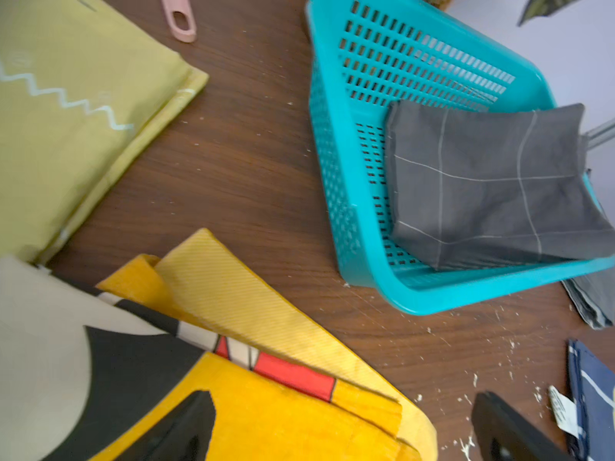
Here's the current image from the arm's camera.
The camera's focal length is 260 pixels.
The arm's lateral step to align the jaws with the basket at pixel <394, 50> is 2.1 inches to the right.
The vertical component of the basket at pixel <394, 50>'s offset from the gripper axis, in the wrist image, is 5.1 inches up.
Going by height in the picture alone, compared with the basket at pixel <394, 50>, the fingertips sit lower.
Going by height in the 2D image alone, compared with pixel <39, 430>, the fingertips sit higher.
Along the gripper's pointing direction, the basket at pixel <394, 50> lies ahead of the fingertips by 10.1 inches.
